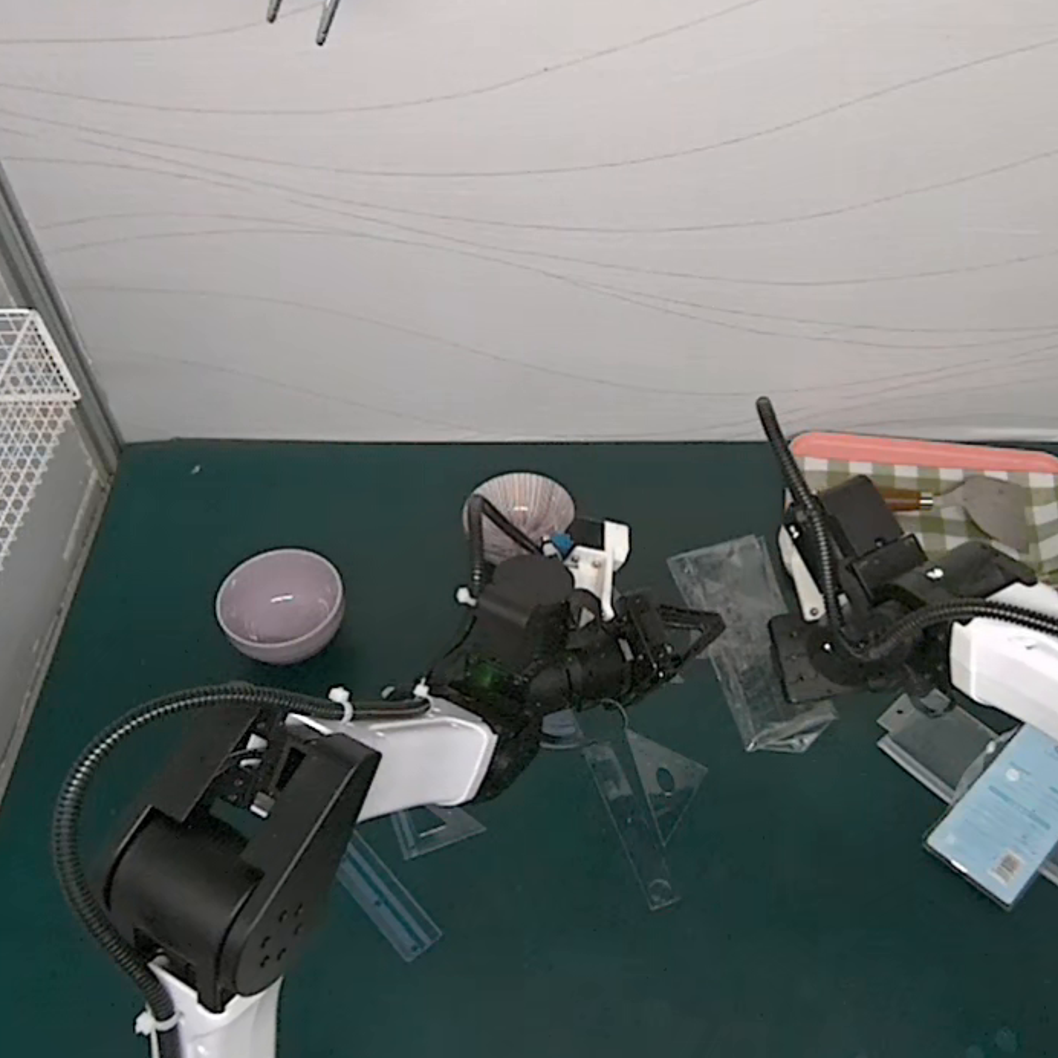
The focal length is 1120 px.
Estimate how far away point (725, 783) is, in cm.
98.5
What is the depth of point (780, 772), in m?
0.991
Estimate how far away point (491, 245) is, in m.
1.076
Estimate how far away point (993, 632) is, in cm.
60.2
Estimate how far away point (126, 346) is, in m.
1.142
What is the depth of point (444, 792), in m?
0.686
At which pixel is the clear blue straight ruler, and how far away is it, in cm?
(387, 905), 90.7 cm
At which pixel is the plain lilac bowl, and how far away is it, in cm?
(274, 604), 106.5 cm
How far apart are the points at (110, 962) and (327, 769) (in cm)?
13.0
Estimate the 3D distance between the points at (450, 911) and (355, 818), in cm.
38.9
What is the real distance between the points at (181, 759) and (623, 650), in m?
0.366
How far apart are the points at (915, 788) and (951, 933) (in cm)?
12.3
